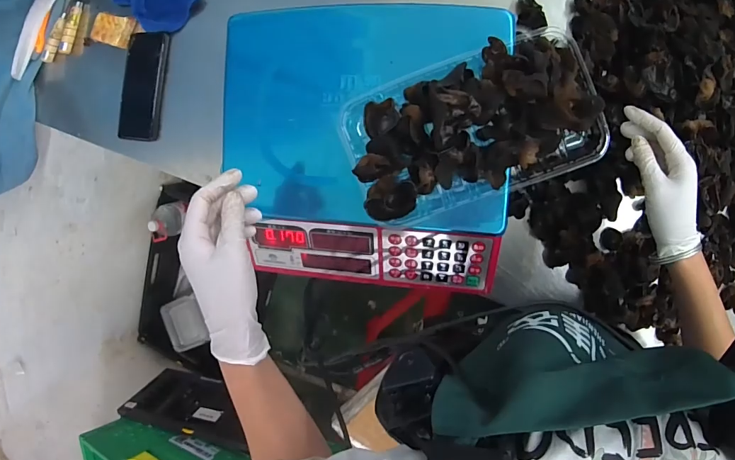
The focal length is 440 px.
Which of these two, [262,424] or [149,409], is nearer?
[262,424]

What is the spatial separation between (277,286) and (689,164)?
1.327 metres

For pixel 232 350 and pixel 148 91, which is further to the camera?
pixel 148 91

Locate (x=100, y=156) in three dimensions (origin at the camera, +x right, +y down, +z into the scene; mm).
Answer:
(-666, -193, 936)

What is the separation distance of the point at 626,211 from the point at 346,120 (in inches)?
13.95

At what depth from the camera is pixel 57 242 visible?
34.26 inches

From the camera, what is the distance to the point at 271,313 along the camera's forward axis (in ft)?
4.906

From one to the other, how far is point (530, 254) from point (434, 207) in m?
0.177

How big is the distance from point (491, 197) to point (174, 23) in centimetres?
48.4

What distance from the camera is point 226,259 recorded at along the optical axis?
0.318 meters

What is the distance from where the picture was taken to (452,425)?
0.691ft

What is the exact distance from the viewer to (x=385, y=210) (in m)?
0.387

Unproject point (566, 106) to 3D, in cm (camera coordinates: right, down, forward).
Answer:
(17.6, -10.9, 34.5)

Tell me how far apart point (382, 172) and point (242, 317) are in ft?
0.563

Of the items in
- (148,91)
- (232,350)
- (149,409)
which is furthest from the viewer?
(149,409)

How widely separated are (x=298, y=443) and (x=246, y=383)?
0.073 m

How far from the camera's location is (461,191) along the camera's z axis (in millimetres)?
397

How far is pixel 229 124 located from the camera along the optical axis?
43.2 cm

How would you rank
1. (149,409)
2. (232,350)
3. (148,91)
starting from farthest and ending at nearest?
(149,409), (148,91), (232,350)

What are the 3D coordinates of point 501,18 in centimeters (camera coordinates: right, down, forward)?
(13.1, -20.3, 37.0)

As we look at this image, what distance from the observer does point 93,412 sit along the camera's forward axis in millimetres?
1085

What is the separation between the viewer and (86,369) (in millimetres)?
1101
